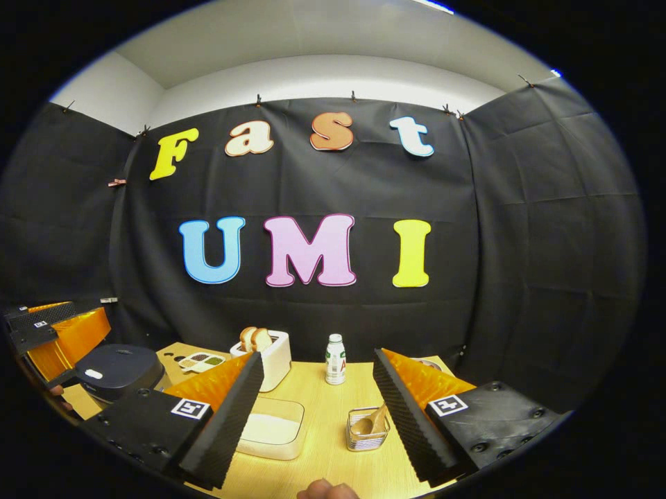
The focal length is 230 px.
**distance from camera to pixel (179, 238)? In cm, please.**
About 80 centimetres.

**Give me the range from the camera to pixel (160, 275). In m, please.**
About 0.75 metres.

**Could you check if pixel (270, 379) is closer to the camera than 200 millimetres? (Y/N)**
N.

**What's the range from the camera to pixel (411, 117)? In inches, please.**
About 37 inches.

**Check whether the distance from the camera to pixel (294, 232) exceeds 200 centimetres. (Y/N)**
N.

